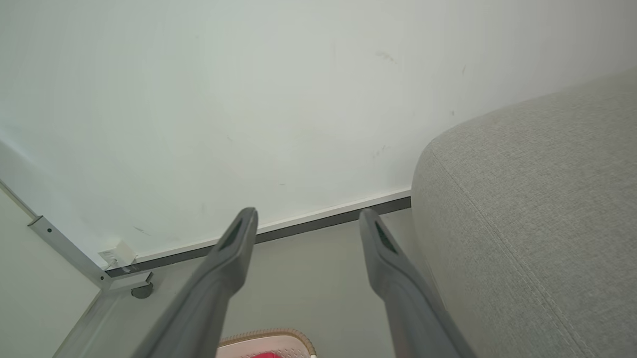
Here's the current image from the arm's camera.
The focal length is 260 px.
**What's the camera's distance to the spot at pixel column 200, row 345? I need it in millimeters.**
Around 58 millimeters

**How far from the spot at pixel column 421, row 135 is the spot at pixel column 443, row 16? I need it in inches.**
Around 10.0 inches

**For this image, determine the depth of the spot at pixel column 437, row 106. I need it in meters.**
Around 0.641 meters

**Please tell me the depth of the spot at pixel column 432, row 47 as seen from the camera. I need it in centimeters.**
Around 57.9 centimeters

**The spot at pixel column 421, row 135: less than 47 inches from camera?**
Yes

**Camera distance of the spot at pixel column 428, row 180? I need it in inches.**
Around 15.6 inches

